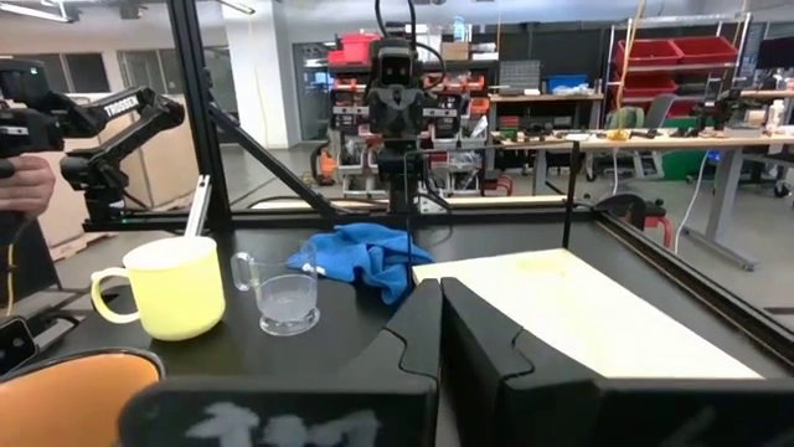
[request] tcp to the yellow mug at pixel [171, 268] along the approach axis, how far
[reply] 9.9 in
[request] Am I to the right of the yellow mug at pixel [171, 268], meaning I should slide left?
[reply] yes
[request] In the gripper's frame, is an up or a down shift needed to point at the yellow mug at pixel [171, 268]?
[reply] down
